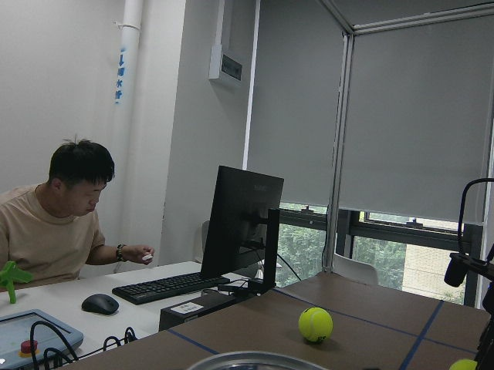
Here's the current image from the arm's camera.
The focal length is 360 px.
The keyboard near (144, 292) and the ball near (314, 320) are 0.651 m apart.
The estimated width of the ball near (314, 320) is 0.067 m.
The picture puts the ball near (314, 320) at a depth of 0.712 m.
